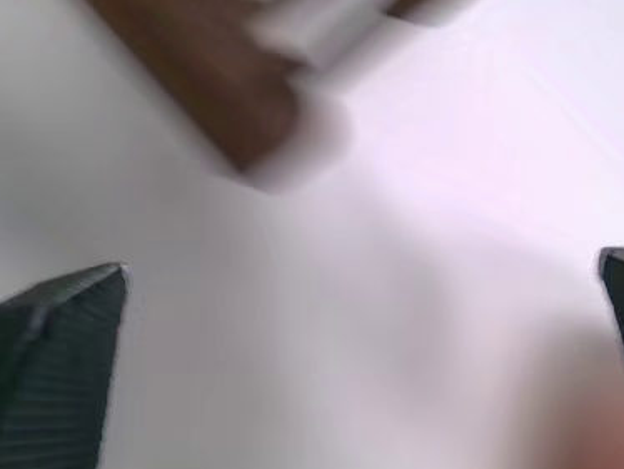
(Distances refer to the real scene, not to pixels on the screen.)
the point at 37,307 to the point at 64,297 straight line	0.5 cm
est. distance the point at 77,297 to the point at 85,332	0.5 cm
3D distance between the point at 15,404 and the point at 27,321	1.1 cm
the point at 37,307 z distance from camera	7.3 cm
